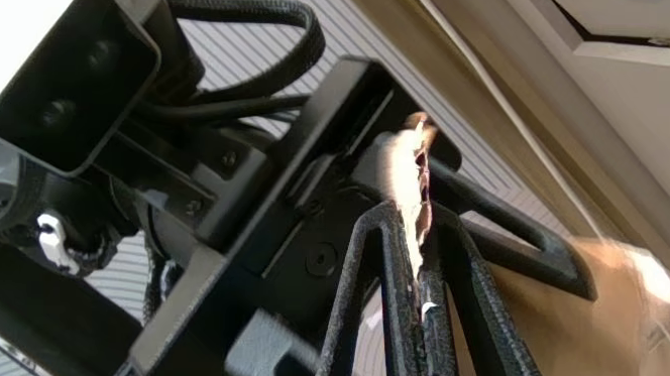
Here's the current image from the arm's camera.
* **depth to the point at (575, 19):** 62 centimeters
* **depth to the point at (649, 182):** 76 centimeters
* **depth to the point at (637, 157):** 73 centimeters
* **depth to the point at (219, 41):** 74 centimeters
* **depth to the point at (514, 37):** 68 centimeters
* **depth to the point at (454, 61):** 76 centimeters
